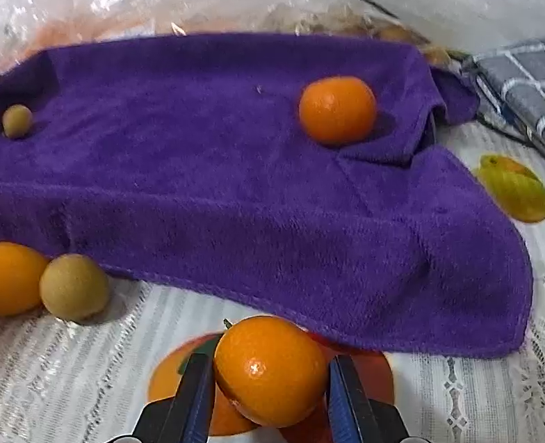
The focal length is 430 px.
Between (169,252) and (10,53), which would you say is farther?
(10,53)

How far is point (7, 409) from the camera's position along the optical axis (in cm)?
12.8

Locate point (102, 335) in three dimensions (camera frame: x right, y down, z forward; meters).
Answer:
(-0.067, 0.044, 0.154)

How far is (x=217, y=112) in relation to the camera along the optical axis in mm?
275

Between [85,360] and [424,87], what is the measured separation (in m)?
0.220

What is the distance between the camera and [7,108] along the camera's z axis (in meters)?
0.299

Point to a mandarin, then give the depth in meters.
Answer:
[271, 371], 0.105 meters

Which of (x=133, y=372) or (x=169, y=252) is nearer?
(x=133, y=372)

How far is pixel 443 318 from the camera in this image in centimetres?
13.9

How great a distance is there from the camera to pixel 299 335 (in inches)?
4.55

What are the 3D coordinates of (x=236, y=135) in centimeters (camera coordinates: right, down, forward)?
(-2.1, -5.1, 24.9)

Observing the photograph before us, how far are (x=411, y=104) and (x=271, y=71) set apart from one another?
0.124m

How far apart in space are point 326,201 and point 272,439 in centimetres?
11.3

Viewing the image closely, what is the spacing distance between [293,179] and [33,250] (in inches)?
5.03

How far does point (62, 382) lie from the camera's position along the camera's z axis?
0.139 meters

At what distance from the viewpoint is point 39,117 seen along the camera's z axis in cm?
30.1

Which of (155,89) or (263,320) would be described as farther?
(155,89)

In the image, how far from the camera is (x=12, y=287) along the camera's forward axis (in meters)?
0.150
